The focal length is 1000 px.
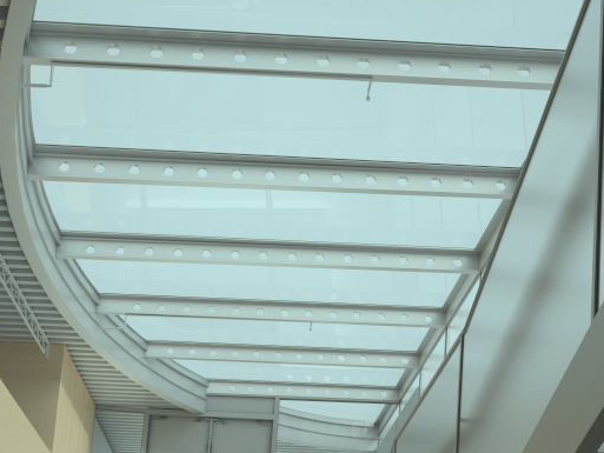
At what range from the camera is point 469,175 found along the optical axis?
9756 mm

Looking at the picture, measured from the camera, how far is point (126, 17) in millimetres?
7851

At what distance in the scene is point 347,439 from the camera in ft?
50.9

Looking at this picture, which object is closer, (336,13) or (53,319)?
(336,13)

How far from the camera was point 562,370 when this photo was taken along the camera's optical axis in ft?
8.41

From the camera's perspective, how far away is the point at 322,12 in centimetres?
779

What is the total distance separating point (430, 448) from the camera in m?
4.21

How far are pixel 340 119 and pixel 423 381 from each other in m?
5.89

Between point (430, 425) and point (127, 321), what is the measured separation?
9597mm

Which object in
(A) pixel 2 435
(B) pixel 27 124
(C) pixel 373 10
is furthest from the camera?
(A) pixel 2 435

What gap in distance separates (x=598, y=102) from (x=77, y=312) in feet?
32.2

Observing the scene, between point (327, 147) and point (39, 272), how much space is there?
10.8ft

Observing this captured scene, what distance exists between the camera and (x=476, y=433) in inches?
134

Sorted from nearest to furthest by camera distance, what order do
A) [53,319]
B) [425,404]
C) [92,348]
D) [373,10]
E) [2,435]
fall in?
1. [425,404]
2. [373,10]
3. [2,435]
4. [53,319]
5. [92,348]

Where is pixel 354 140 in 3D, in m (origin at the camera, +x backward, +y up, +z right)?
(-9.31, 0.68, 0.46)

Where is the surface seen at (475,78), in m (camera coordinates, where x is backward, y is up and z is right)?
(-8.10, 1.02, 1.27)

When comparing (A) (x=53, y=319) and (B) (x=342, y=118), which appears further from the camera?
(A) (x=53, y=319)

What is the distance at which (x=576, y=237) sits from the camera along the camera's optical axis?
2.65m

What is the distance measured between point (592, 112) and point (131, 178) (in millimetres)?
7114

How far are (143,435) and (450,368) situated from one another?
39.1 ft

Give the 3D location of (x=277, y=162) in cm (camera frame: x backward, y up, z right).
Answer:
(-964, 52, -22)

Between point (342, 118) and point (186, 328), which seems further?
point (186, 328)

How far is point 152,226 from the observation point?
10861 mm
